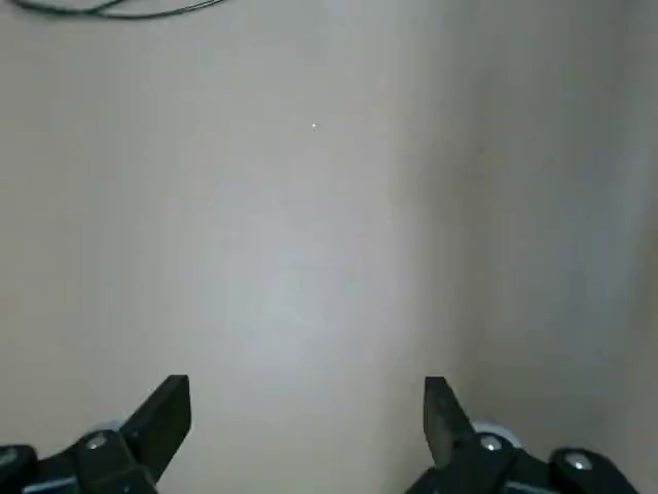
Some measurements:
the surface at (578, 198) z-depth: 55.1 centimeters
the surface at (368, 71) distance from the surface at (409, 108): 7.6 centimeters
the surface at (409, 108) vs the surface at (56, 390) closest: the surface at (409, 108)
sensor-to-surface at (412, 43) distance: 53.8 centimeters
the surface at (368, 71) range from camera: 54.9 centimeters
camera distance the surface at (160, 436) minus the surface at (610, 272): -44.6 centimeters
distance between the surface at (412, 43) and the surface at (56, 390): 79.0 centimeters
